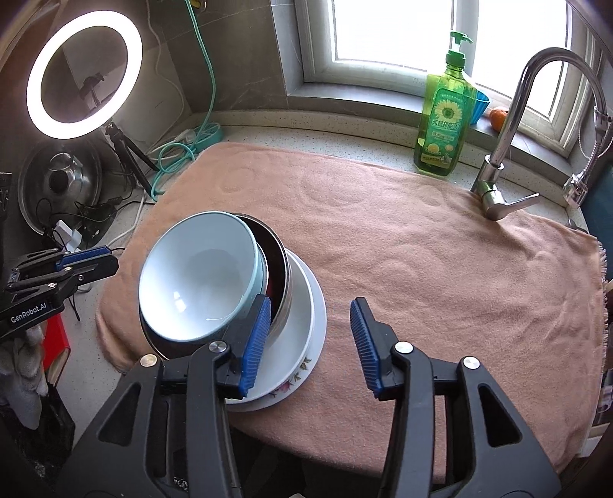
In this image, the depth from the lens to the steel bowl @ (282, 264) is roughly 7 in.
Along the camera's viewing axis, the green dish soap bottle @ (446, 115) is 12 in out.
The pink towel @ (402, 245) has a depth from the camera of 11 in.
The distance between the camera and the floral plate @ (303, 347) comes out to 7 in.
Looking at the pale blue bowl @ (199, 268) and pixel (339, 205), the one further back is pixel (339, 205).
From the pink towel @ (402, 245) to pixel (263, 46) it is 20 in.
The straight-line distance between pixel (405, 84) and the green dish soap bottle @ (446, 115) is 9 in.
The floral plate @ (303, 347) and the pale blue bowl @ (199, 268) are 4 in apart.
